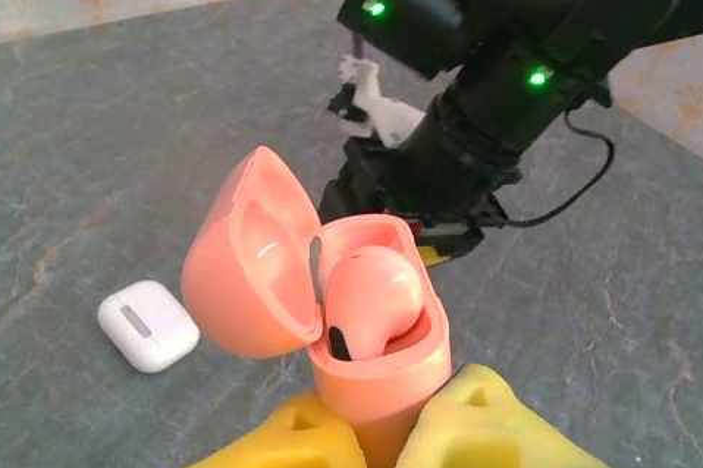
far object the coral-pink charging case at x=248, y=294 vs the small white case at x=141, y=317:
small white case
